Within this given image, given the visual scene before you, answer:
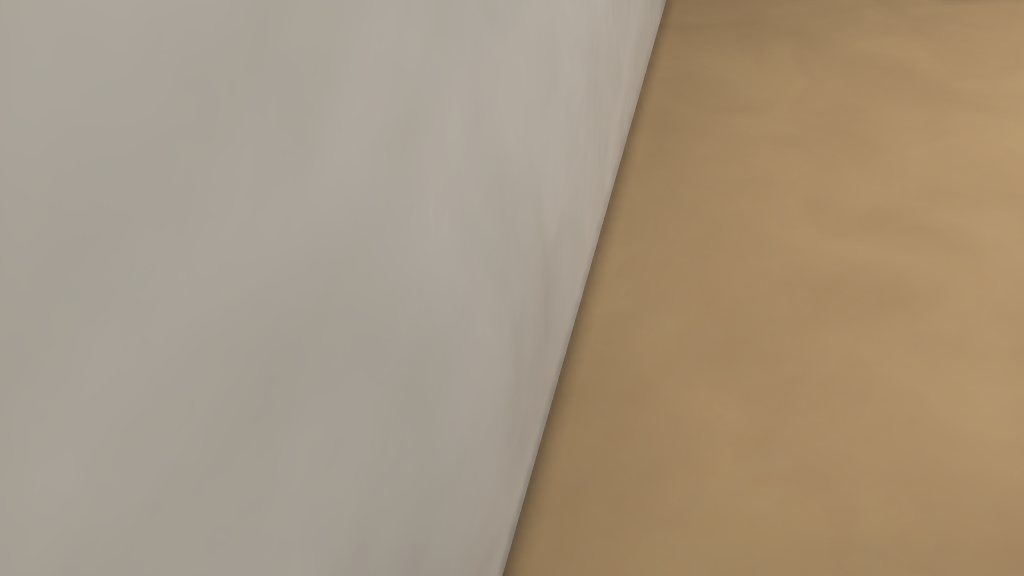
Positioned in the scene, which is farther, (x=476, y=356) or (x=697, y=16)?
(x=697, y=16)

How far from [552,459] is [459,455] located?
0.403 metres

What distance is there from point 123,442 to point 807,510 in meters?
0.959

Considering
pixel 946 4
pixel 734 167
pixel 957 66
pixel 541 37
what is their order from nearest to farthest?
pixel 541 37
pixel 734 167
pixel 957 66
pixel 946 4

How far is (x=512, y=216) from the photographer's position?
2.617ft

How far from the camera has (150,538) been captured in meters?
0.296

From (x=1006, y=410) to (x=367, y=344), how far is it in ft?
3.584

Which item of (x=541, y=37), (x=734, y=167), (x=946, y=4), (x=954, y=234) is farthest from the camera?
(x=946, y=4)

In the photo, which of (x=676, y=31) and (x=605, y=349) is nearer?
(x=605, y=349)

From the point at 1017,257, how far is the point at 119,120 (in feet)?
5.114

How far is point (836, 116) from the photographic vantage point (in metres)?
1.710

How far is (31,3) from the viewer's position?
221mm

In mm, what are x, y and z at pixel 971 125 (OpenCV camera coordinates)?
(1197, -423, 1596)

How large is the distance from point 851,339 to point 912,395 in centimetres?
14.3

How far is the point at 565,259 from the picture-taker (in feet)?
3.732

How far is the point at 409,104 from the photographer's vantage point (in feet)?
1.640

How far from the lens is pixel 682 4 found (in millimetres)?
2419

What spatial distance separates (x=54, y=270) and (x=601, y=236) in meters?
1.302

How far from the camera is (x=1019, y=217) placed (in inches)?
52.53

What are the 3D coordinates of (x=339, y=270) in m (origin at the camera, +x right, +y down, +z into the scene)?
(-0.120, -0.012, 0.427)

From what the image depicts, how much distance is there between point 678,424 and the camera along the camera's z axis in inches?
42.56

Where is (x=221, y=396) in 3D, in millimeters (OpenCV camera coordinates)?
(-157, 59, 331)

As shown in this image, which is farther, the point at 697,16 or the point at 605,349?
the point at 697,16
